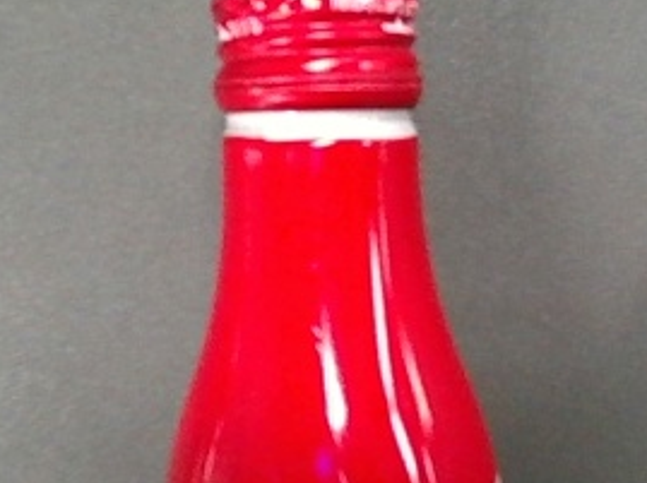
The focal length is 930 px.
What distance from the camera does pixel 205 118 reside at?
6.38 inches

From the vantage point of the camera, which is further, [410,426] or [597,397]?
[597,397]

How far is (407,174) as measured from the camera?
0.376ft

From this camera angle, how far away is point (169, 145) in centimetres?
16.3

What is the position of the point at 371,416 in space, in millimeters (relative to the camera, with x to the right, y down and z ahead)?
(6, 21, 109)

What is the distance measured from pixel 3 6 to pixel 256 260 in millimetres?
80

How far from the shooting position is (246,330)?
11.2cm

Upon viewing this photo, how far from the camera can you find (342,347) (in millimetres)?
109

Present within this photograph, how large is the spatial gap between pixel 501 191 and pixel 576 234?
15 millimetres

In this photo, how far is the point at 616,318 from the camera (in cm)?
16.0

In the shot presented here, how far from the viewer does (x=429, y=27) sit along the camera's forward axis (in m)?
0.16

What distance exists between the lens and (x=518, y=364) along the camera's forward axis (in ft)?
0.53

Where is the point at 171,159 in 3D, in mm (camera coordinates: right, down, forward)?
(-26, -14, 163)

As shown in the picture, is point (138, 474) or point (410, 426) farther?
point (138, 474)

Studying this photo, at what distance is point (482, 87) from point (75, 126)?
0.07 meters

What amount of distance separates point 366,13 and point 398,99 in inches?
0.43

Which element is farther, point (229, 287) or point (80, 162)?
point (80, 162)

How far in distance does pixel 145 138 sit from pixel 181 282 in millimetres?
26

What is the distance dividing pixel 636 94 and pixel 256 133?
0.253 ft

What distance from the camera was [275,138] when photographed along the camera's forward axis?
110mm

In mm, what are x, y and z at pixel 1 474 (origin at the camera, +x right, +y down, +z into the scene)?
(-59, 43, 171)
